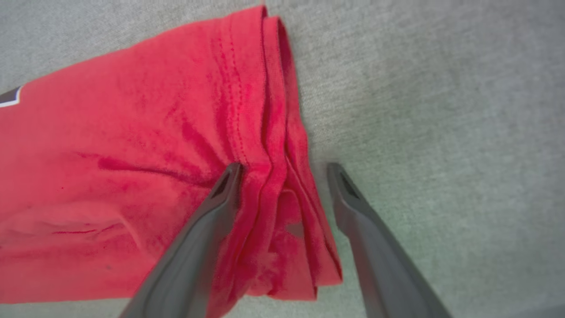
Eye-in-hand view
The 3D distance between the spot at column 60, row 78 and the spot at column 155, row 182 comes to 7.9 cm.
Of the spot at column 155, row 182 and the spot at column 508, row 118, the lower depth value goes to the spot at column 508, row 118.
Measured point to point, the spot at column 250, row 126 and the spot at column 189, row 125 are 3.0 cm apart.
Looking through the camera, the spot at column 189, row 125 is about 10.1 cm away.
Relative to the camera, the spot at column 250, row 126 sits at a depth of 9.3 cm.
